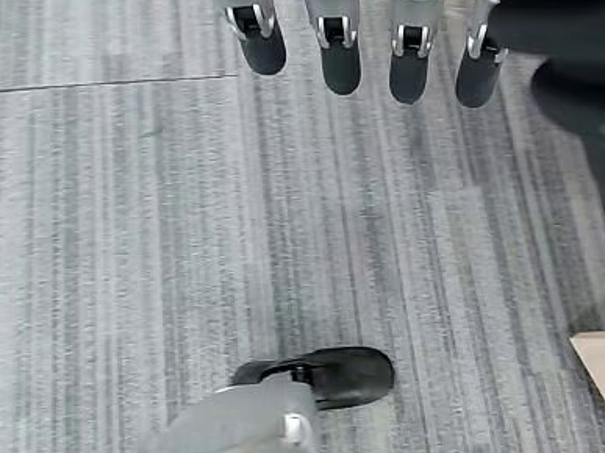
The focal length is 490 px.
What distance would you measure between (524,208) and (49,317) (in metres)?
0.59

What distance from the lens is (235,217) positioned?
2.055 feet

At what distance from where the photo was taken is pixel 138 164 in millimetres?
644

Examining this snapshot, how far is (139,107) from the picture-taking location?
0.66 metres

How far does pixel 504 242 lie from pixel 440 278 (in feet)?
0.33

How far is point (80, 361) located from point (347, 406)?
30.0cm

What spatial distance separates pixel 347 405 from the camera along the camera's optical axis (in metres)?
0.56

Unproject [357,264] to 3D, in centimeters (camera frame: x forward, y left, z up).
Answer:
(60.9, -7.0, -4.7)

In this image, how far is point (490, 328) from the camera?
1.926 ft

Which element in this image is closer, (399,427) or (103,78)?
(399,427)

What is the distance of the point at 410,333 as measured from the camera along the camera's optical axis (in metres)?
0.59

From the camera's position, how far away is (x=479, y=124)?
64.6 cm

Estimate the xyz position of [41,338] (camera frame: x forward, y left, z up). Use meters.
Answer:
(0.600, 0.283, -0.122)

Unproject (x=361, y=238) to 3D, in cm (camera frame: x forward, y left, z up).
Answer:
(61.6, -7.7, -1.4)

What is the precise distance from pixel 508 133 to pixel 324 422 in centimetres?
44.2

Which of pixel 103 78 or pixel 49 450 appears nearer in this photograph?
pixel 49 450

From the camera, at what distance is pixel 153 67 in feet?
2.21

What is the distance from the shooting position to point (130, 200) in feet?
2.08

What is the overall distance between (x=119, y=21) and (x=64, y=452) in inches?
20.74

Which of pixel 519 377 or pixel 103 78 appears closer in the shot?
pixel 519 377

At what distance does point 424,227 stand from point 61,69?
1.663ft
